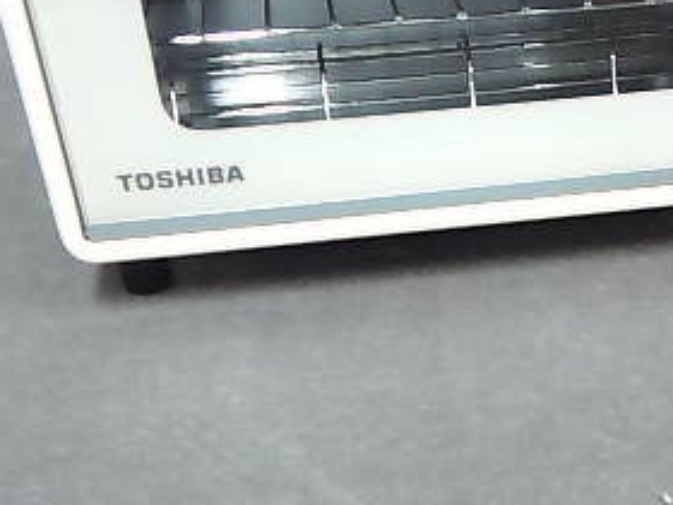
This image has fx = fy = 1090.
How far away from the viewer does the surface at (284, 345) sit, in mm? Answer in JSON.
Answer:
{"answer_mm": 377}
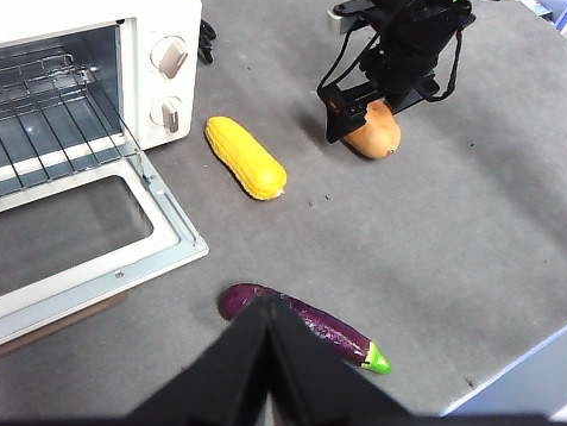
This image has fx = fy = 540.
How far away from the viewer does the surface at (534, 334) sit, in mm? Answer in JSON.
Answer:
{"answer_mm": 591}
